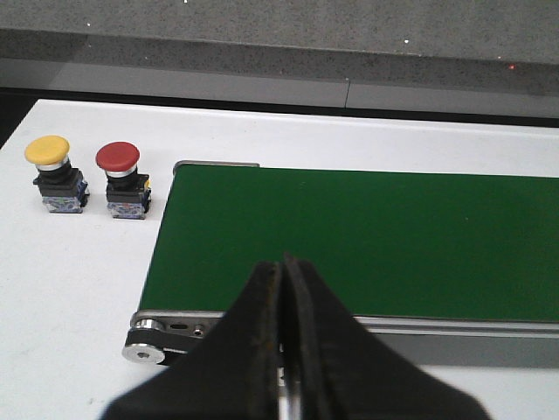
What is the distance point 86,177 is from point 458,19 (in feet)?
1.69

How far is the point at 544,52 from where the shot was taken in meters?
0.53

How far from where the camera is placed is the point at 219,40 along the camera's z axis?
20.34 inches

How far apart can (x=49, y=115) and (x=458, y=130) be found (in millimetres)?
533

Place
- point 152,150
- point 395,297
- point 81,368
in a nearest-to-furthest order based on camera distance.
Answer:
1. point 395,297
2. point 81,368
3. point 152,150

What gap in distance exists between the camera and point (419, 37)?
54.1 cm

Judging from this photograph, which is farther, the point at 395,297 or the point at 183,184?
the point at 183,184

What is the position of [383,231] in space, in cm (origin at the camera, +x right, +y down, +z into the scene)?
(8.5, 3.4, 35.6)

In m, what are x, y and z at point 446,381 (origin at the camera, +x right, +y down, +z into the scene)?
(0.129, 0.148, 0.336)

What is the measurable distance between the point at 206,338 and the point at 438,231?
0.32m

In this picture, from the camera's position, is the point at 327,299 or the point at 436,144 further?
the point at 436,144

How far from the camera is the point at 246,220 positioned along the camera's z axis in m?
0.36

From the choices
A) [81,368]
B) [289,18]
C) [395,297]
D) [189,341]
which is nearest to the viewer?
[189,341]

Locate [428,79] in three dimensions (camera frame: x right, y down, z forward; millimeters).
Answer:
(184, -138, 534)

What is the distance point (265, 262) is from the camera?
11.3 cm

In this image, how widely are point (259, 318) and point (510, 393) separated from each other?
33.5cm

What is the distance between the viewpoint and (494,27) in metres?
0.57

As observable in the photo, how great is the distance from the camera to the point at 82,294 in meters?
0.38

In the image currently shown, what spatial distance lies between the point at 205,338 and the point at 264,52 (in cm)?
48.3

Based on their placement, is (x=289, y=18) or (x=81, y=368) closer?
(x=81, y=368)

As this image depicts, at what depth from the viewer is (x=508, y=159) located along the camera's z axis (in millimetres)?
532

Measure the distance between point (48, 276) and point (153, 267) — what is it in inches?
5.21

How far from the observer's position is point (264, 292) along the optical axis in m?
0.10
